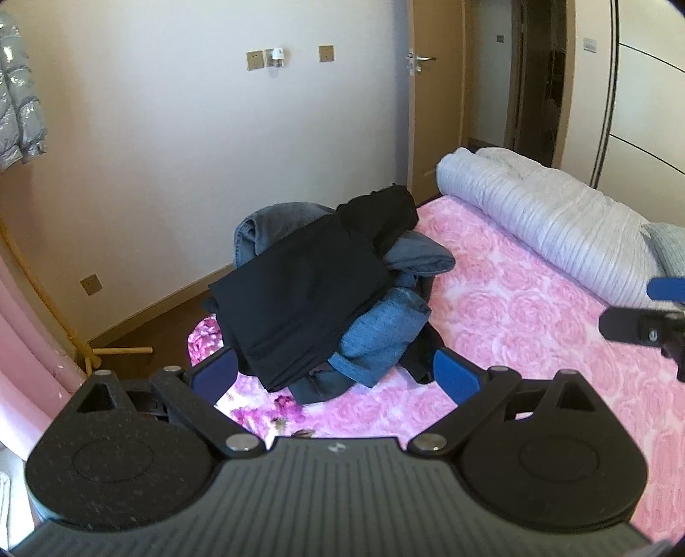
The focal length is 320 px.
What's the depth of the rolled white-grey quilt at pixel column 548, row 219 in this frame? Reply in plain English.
Maybe 74.5 cm.
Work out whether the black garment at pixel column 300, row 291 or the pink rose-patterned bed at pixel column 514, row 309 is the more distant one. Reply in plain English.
The pink rose-patterned bed, by depth.
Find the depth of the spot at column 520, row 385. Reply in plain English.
Approximately 8.7 cm.
